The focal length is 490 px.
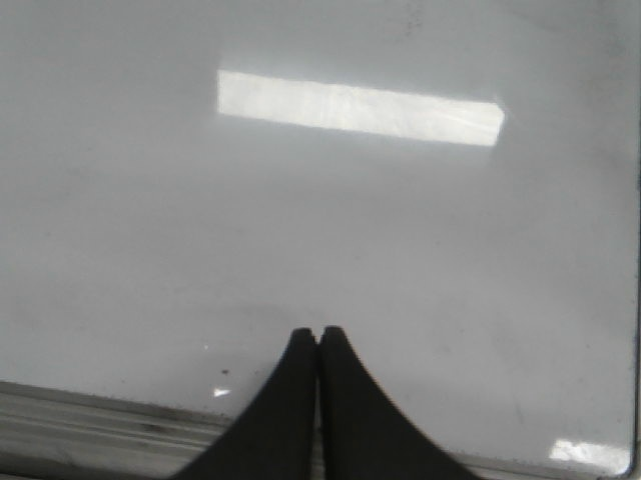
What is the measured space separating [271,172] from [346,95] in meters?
0.038

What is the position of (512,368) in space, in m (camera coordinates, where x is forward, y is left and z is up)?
(0.156, -0.059, -0.044)

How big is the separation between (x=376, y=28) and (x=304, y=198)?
71 mm

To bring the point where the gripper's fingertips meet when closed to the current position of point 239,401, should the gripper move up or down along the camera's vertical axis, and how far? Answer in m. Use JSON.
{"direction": "down", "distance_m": 0.019}

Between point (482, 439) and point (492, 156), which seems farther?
point (492, 156)

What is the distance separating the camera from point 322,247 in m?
0.167

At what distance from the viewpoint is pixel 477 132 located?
0.573 ft

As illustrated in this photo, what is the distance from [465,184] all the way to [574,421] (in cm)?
8.2

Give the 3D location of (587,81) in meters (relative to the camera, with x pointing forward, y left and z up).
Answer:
(0.181, -0.096, 0.054)

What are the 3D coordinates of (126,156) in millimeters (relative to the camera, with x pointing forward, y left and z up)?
(168, 67, 25)

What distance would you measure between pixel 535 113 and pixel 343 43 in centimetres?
7.4

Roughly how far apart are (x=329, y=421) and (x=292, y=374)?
0.011 meters

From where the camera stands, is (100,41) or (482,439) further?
(100,41)

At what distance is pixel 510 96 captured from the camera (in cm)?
17.8

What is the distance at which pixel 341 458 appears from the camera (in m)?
0.066

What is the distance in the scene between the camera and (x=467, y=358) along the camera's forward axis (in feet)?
0.512

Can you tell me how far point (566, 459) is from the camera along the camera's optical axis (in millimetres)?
147

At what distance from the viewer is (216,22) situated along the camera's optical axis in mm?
177

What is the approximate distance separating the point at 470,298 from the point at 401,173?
4.8 centimetres

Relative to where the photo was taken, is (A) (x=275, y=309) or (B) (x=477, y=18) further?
(B) (x=477, y=18)

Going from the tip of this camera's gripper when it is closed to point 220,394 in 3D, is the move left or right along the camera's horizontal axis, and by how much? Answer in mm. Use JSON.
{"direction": "left", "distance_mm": 32}

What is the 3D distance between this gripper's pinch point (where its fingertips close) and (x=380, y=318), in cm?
4.5

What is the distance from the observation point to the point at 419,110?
17.5cm

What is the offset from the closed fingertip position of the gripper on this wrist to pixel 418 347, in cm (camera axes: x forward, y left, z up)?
(3.9, -2.9, -0.6)

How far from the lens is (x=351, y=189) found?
17.2 cm
